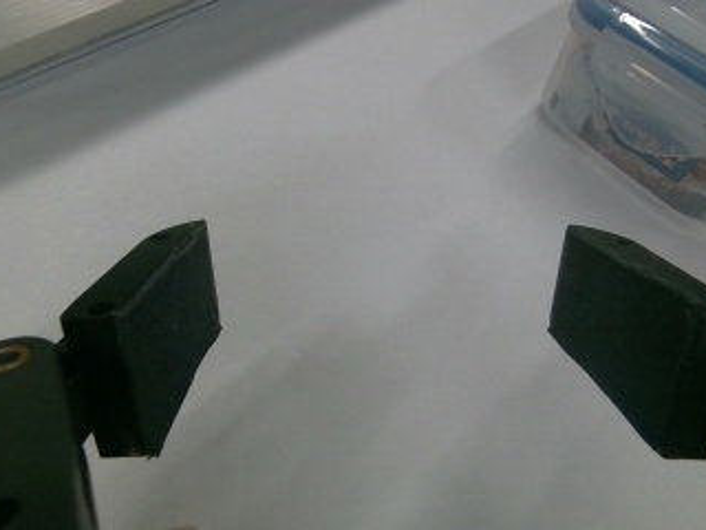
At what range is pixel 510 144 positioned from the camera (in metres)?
0.178

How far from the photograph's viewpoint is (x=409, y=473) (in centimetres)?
12.0

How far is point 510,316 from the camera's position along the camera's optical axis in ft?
0.471

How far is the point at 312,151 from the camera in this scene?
17.1cm

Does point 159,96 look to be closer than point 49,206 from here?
No

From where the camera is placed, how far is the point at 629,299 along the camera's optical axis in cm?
8.3

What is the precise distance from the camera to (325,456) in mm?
121

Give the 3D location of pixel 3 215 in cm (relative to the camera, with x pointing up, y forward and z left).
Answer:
(1.6, 15.0, 11.1)

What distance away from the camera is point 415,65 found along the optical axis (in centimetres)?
19.7

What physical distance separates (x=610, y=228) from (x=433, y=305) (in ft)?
0.231

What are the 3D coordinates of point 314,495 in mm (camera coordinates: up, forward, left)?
(-56, 117, 9)

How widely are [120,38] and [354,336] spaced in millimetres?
156

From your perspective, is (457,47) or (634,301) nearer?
(634,301)

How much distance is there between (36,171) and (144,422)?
0.126 metres

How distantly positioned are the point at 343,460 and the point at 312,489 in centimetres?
1.0

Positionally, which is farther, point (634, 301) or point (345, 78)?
point (345, 78)

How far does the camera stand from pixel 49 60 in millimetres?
180
